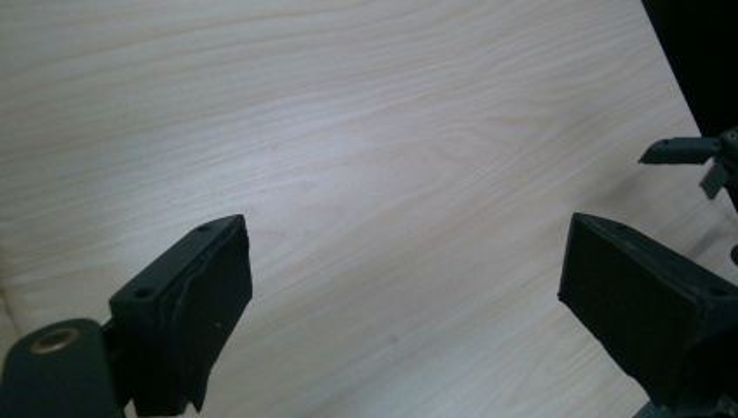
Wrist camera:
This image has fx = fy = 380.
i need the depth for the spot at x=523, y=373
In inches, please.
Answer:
10.4
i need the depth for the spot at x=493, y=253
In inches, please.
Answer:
10.6
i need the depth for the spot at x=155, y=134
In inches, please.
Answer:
8.1
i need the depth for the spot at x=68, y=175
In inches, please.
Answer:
7.4
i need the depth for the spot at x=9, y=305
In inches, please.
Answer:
6.7
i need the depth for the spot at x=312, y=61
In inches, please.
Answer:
9.7
